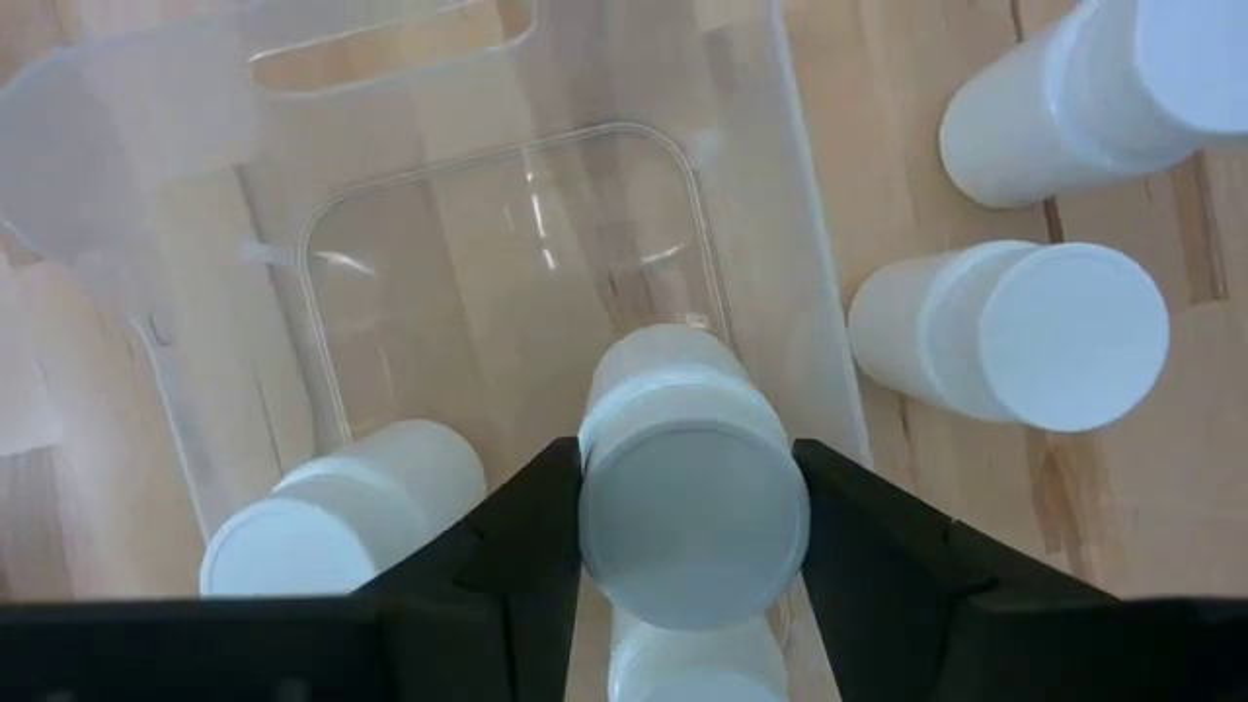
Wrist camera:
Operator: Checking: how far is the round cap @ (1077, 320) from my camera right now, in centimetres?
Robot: 11.5
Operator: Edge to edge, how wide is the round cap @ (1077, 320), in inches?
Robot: 1.4
